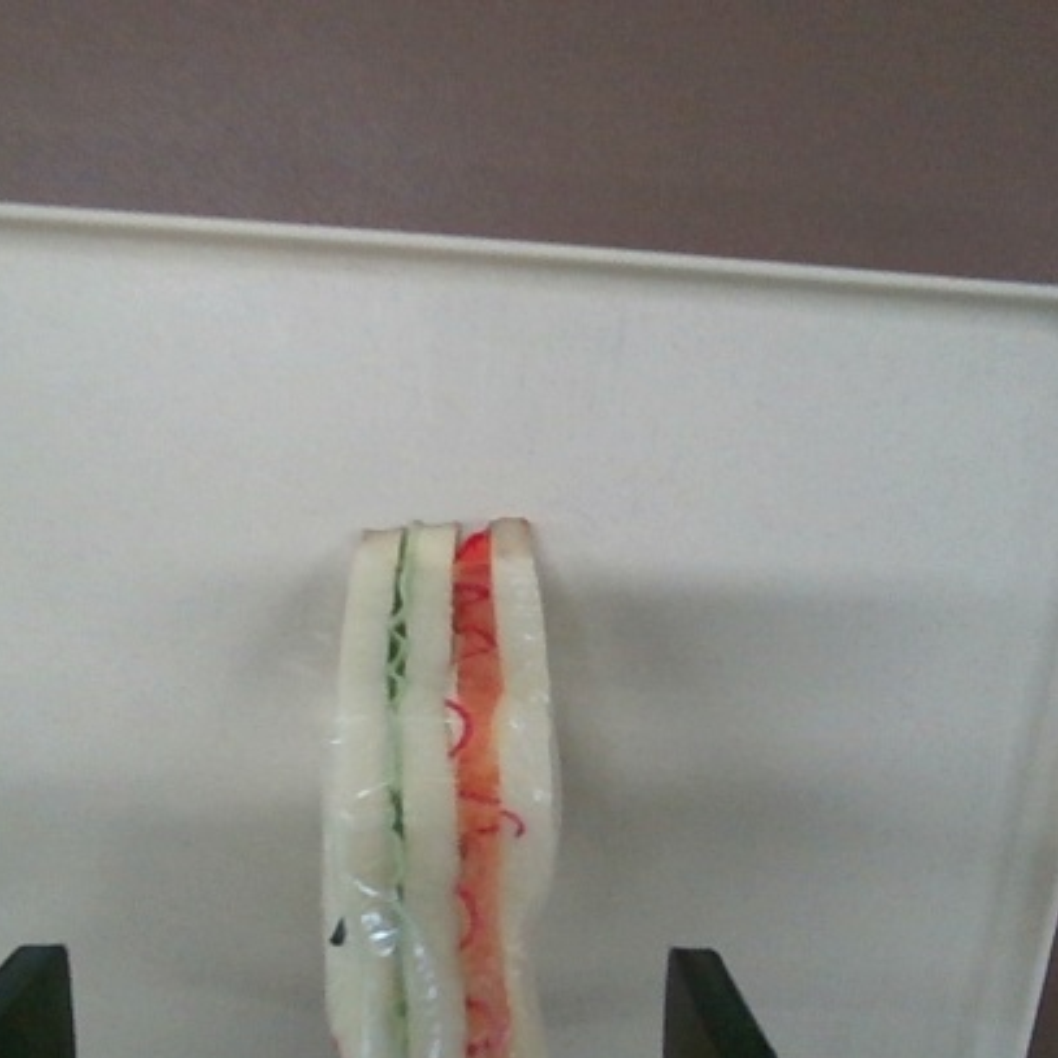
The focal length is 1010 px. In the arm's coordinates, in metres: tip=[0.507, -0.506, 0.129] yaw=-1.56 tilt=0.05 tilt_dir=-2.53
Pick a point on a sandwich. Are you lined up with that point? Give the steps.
Sandwich: pixel (448, 835)
Going straight down, the gripper lands at: (387, 808)
Error right in the image ≈ 0.013 m
Error up in the image ≈ -0.006 m
Image right, in the arm's axes = (cos(yaw), sin(yaw)) = (cos(-1.56), sin(-1.56)) = (0.011, -1.000)
Image up, in the arm's axes = (-sin(yaw), cos(yaw)) = (1.000, 0.011)
Move = error right × image right + error up × image up = 0.013 × (0.011, -1.000) + (-0.006) × (1.000, 0.011) = (-0.006, -0.013) m
Target = tip + move = (0.507, -0.506) + (-0.006, -0.013) = (0.501, -0.519) m
Distance to move = √((-0.006)² + (-0.013)²) = 0.014 m
Lined up (within 0.02 m)? 0.014 < 0.02, so yes
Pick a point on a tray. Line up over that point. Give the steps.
Tray: pixel (3, 521)
Going straight down, the gripper lands at: (387, 808)
Error right in the image ≈ -0.103 m
Error up in the image ≈ 0.060 m
Image right, in the arm's axes = (cos(yaw), sin(yaw)) = (cos(-1.56), sin(-1.56)) = (0.011, -1.000)
Image up, in the arm's axes = (-sin(yaw), cos(yaw)) = (1.000, 0.011)
Move = error right × image right + error up × image up = -0.103 × (0.011, -1.000) + 0.060 × (1.000, 0.011) = (0.059, 0.104) m
Target = tip + move = (0.507, -0.506) + (0.059, 0.104) = (0.566, -0.402) m
Distance to move = √(0.059² + 0.104²) = 0.120 m
Lined up to begin with (within 0.02 m)? 0.120 ≥ 0.02, so no
